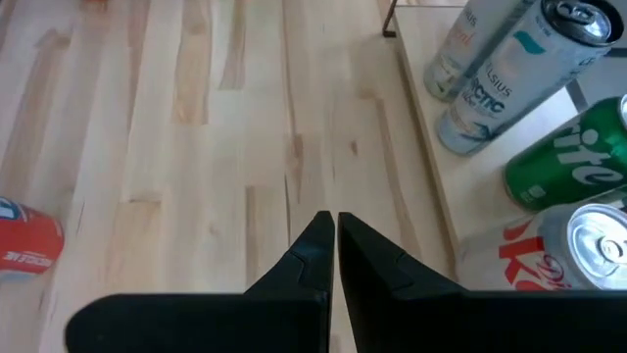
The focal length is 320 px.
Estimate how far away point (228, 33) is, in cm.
43.4
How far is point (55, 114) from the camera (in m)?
0.362
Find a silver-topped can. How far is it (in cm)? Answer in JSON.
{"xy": [564, 34], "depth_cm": 19.9}
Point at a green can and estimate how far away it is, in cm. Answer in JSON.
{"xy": [571, 167], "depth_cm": 25.1}
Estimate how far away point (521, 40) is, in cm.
21.9
